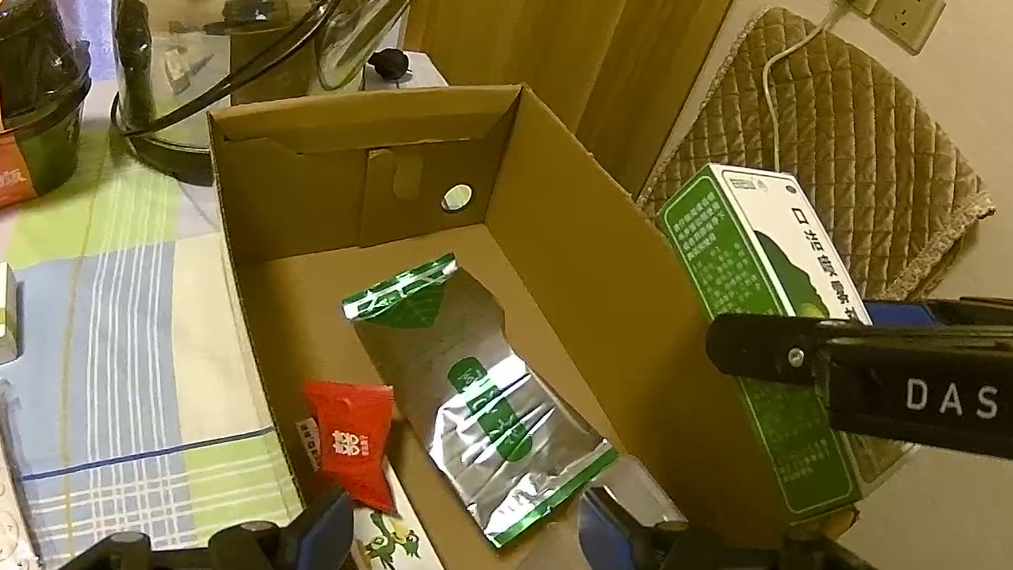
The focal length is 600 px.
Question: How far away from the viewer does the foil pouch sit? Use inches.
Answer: 11.9 inches

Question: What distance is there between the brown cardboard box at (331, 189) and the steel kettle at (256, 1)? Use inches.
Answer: 6.1 inches

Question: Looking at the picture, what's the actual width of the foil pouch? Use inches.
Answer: 2.6 inches

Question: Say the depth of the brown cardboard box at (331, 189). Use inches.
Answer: 14.8 inches

